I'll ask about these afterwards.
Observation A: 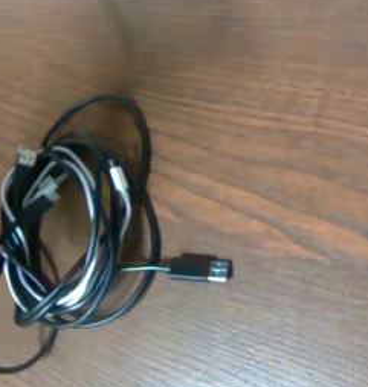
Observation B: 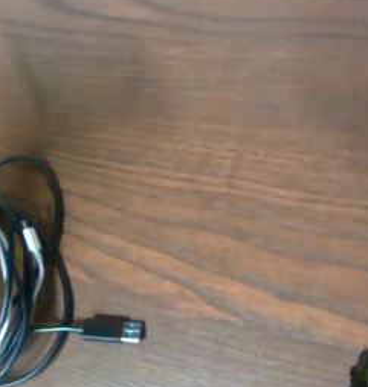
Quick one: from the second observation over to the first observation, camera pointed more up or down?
down
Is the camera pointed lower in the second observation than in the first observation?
no
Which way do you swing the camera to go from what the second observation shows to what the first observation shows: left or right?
left
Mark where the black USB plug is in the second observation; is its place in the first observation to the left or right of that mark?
right
